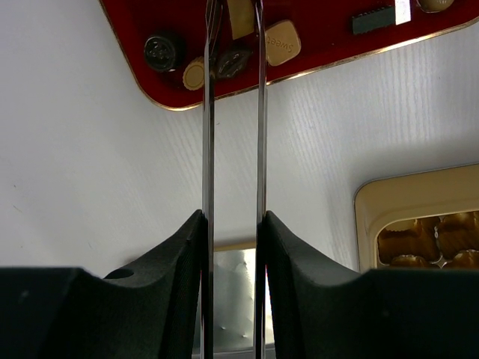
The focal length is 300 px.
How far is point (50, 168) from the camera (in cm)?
27.7
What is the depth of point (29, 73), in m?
0.235
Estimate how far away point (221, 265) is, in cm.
31.4
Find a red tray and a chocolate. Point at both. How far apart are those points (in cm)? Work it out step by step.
Red tray: pixel (330, 44), depth ≈ 20.1 cm
Chocolate: pixel (165, 48), depth ≈ 20.0 cm
Offset across the image ≈ 11.3 cm
Depth offset = 20.1 − 20.0 = 0.1 cm
Distance = √(offset across the image² + depth offset²) = √(11.3² + 0.1²) = 11.3 cm
